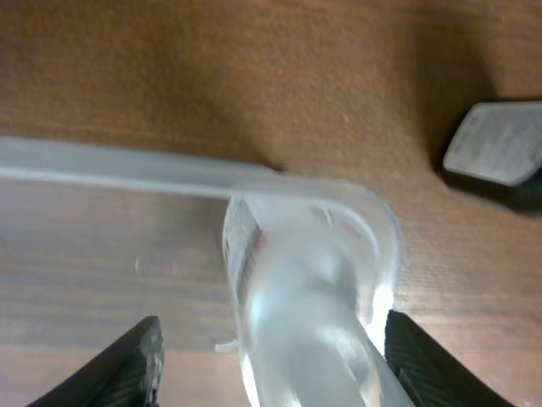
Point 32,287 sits 18.6 cm from the camera.
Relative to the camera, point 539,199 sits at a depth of 14.4 cm.
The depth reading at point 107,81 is 16.7 cm.
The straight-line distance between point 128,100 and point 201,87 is 3.5 cm.
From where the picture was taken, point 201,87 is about 17.5 cm away.
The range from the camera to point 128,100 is 17.1 cm.
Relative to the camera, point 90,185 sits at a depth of 17.8 cm.
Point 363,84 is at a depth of 18.7 cm.
